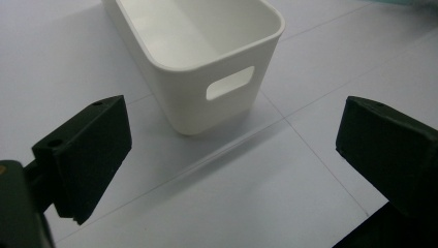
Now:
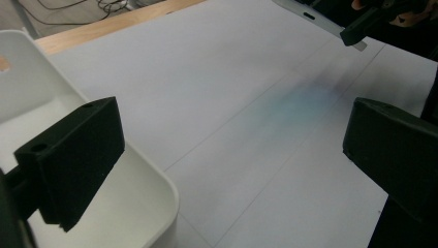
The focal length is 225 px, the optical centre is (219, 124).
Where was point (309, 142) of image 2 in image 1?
[397, 60]
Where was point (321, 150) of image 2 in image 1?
[410, 70]
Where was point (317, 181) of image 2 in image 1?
[399, 94]
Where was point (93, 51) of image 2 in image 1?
out of view
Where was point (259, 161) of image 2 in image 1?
[338, 66]
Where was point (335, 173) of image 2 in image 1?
[421, 91]
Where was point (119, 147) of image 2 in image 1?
on the gripper
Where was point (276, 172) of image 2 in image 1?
[354, 77]
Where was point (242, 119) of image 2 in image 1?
[326, 29]
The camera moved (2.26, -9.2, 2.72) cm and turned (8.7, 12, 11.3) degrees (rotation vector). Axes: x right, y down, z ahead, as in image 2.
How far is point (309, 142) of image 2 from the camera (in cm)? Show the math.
Same point in image 1: (397, 60)
Lens distortion: small
With the camera's turn undone = (397, 60) rotated by (-8.7, -12, -11.3) degrees = (316, 77)
Parallax in y = 77 - 142 = -65 px
Pixels from centre = 77 - 124 = -47 px
Depth = (focal length * move down - pixels from centre * move ahead) / parallax = (225 * (-9.2) - (-47) * 2.72) / (-65) = (-2070 - (-127.84)) / (-65) = -1942.16 / (-65) = 29.9 cm
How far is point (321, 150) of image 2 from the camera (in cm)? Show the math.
Same point in image 1: (410, 70)
Lens distortion: small
With the camera's turn undone = (410, 70) rotated by (-8.7, -12, -11.3) degrees = (328, 83)
Parallax in y = 83 - 150 = -67 px
Pixels from centre = 83 - 124 = -41 px
Depth = (focal length * move down - pixels from centre * move ahead) / parallax = (225 * (-9.2) - (-41) * 2.72) / (-67) = (-2070 - (-111.52)) / (-67) = -1958.48 / (-67) = 29.2 cm
